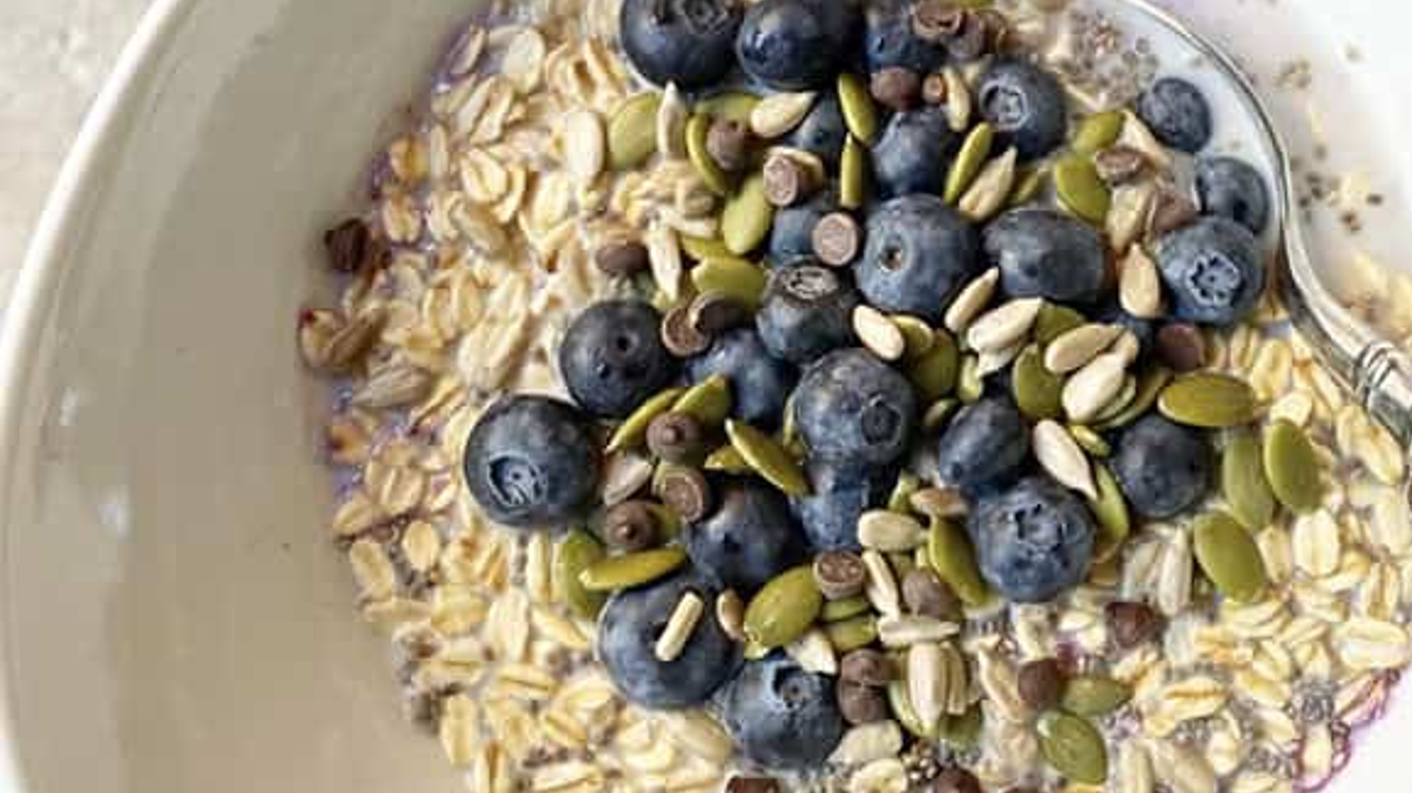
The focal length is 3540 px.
Depth of the fresh blueberry at (x=644, y=632) from the viewer?
a) 189 millimeters b) 96 millimeters c) 731 millimeters d) 371 millimeters
d)
How far does point (x=754, y=282) lie from the point of view of this shot?
a) 383 millimeters b) 581 millimeters c) 253 millimeters
a)
In this photo, does point (x=784, y=471) lie less than 500 millimeters from the point the shot was taken from?
a) No b) Yes
b)
Where along the depth axis is point (x=625, y=405), counting from the camera?
a) 222 millimeters b) 379 millimeters c) 130 millimeters d) 77 millimeters
b)
Tell me the distance between point (x=1141, y=713) and point (x=784, y=471).
a) 27 millimeters b) 46 millimeters
b)
Distance of point (x=1141, y=713) from the lens?
a) 606 millimeters b) 378 millimeters
b)
